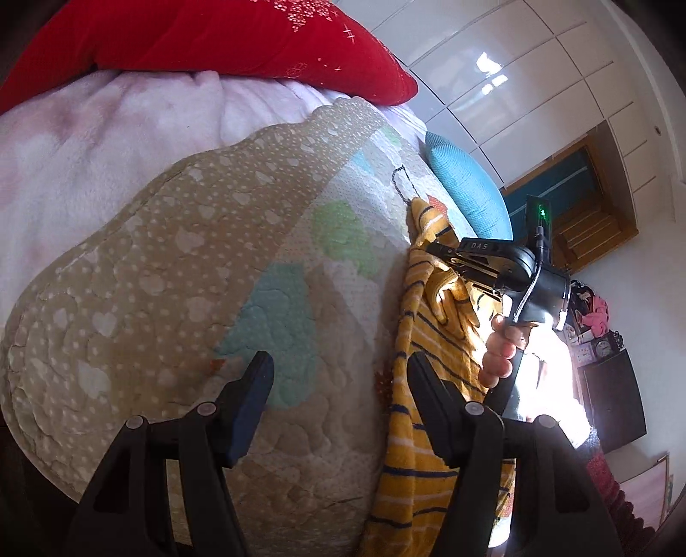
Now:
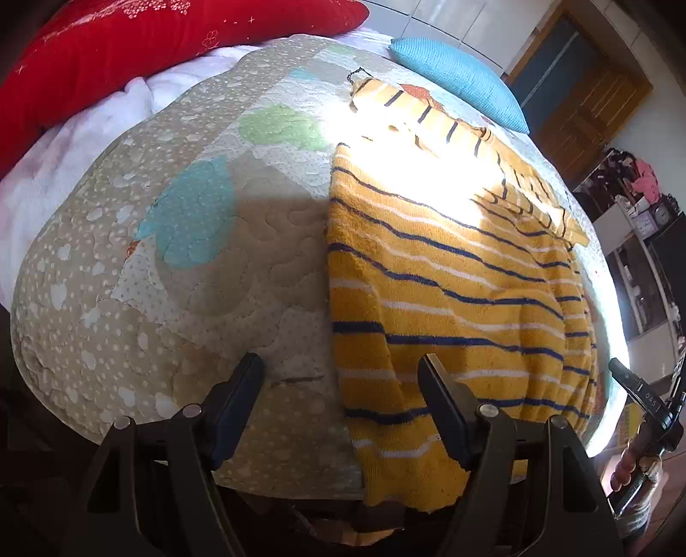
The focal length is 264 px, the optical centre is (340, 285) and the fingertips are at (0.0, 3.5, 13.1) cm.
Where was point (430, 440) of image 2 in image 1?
[414, 530]
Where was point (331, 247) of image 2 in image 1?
[394, 407]
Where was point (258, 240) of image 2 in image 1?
[335, 387]
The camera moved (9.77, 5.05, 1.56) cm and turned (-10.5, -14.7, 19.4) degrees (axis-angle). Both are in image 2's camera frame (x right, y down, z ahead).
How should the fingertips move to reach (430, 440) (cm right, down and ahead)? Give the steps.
Same point in image 1: (414, 530)
Lens distortion: too large to triangulate
Depth: about 11.5 cm
Right of the camera: about 4.7 cm
Down from the camera: about 8.1 cm
Offset = (right, down, depth) - fingertips = (4.7, 8.1, 11.5) - (0.0, 3.5, 13.1) = (4.7, 4.6, -1.6) cm
Would the fingertips close on that exact spot? no
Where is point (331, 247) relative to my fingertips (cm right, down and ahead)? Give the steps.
Same point in image 1: (394, 407)
Lens distortion: small
With the camera's turn undone = (394, 407) rotated by (10.5, 14.7, -19.4) degrees = (496, 326)
Parallax in x = 496 - 331 = 165 px
Pixels from centre = 496 - 340 = 156 px
Depth = (focal length * move right - pixels from centre * move ahead) / parallax = (264 * 9.77 - 156 * 1.56) / 165 = (2579.28 - 243.36) / 165 = 2335.92 / 165 = 14.2 cm
Right of the camera = (x - centre x) * depth / focal length = (331 - 340) * 14.2 / 264 = -0.5 cm
Down from the camera = (y - centre y) * depth / focal length = (247 - 285) * 14.2 / 264 = -2.0 cm
Offset = (right, down, depth) - fingertips = (-0.5, -2.0, 14.2) - (0.0, 3.5, 13.1) = (-0.5, -5.5, 1.1) cm
Would the fingertips close on that exact spot? no
